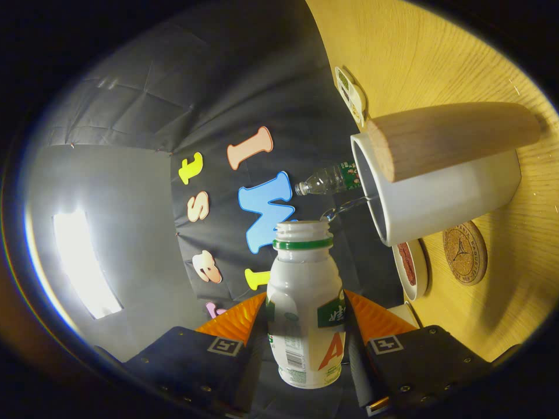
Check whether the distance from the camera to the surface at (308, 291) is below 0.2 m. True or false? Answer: true
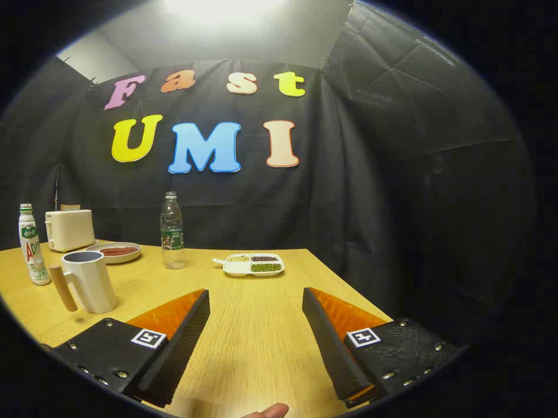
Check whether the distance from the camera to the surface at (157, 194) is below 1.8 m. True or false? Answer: true
